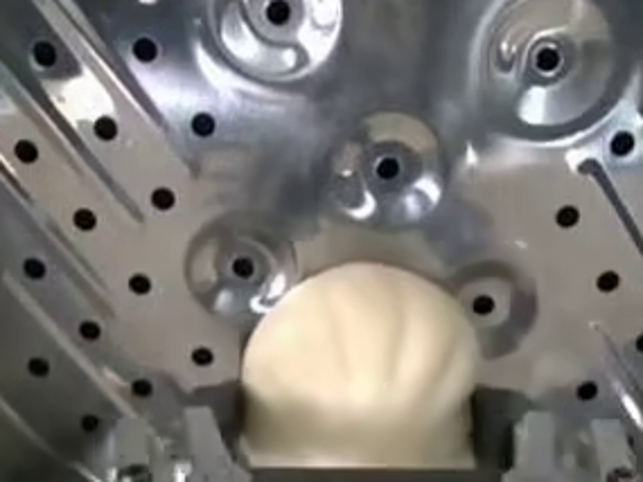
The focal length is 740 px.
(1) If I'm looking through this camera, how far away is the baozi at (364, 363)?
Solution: Close to 22.2 cm.
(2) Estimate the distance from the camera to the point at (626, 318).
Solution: Approximately 22.1 cm.
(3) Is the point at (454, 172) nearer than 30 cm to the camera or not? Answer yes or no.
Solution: Yes
